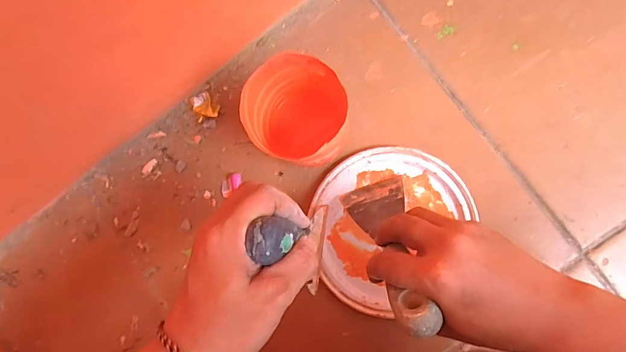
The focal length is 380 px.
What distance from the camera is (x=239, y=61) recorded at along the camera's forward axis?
0.454 meters

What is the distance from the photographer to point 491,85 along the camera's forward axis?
16.45 inches

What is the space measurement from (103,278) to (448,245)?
0.407 m

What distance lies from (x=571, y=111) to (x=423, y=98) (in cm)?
15.4

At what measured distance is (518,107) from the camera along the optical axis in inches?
16.24

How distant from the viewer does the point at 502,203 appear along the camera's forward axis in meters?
0.413

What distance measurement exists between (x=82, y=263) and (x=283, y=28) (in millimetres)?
370

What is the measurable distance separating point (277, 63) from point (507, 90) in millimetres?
257

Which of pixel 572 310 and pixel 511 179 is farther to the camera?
pixel 511 179

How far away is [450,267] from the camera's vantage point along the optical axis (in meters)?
0.229

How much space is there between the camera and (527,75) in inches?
16.31

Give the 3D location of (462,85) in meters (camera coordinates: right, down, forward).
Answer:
(0.165, -0.100, 0.422)

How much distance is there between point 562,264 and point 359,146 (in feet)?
0.806

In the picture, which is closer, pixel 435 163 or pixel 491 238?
pixel 491 238

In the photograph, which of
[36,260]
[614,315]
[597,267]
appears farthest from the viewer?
[36,260]

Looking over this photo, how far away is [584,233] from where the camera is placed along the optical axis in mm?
400

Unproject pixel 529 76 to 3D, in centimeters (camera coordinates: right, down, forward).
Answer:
(23.3, -10.8, 41.4)

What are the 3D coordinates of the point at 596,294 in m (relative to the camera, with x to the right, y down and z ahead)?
(0.164, 0.069, 0.222)

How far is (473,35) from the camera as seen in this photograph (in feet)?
1.396

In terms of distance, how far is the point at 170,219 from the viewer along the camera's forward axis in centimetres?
45.2

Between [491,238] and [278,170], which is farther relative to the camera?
[278,170]

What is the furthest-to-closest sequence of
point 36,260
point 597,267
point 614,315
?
point 36,260
point 597,267
point 614,315
